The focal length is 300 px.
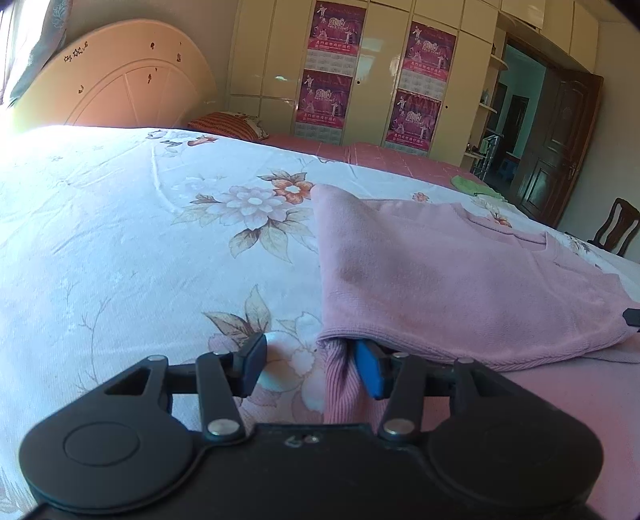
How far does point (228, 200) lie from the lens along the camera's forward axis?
270mm

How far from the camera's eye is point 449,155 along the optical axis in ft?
7.211

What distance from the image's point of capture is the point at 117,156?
29.4 cm

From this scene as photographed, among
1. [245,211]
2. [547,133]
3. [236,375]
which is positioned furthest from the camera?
[547,133]

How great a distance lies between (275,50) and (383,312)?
2395 mm

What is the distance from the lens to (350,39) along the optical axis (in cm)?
171.9

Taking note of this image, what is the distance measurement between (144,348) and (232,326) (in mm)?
50

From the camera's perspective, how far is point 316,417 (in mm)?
125

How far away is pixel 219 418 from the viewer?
63mm

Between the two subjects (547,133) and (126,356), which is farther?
(547,133)

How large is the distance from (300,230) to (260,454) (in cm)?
20.7

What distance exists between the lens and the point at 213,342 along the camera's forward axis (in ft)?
0.479

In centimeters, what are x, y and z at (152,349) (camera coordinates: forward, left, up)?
(13.4, 8.2, -3.9)

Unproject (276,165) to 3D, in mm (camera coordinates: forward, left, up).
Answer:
(360, 46, 136)

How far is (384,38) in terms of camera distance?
1684mm

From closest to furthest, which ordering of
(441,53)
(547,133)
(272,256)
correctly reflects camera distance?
(272,256), (441,53), (547,133)

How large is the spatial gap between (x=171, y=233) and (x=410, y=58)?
7.828ft

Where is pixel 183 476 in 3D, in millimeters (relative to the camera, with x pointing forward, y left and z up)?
(45, 25, -40)

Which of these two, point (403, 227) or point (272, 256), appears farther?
point (403, 227)

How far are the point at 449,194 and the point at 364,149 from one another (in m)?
1.366

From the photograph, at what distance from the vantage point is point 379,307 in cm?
16.1

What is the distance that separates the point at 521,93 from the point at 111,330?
19.797 feet

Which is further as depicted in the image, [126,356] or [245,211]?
[245,211]
